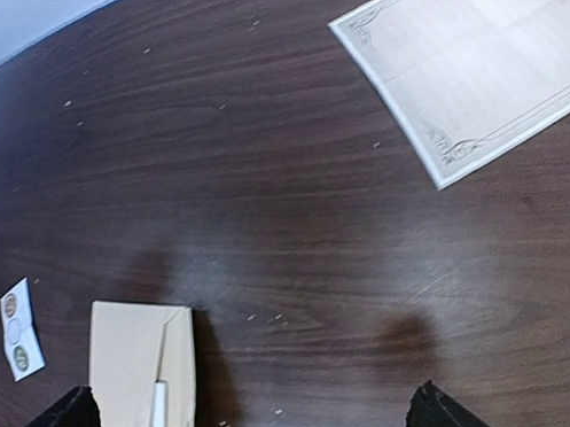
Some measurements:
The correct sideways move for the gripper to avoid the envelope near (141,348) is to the right.
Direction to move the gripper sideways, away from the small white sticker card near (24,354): right.
